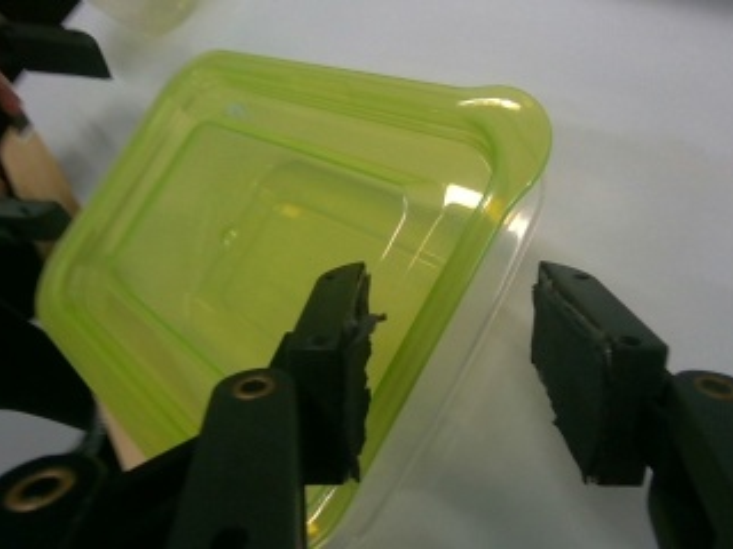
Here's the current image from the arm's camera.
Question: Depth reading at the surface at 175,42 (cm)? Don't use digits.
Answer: thirty-two centimetres

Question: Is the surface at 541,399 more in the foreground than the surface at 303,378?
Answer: no

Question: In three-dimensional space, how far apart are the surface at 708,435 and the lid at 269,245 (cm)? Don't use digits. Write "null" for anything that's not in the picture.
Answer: seventeen centimetres

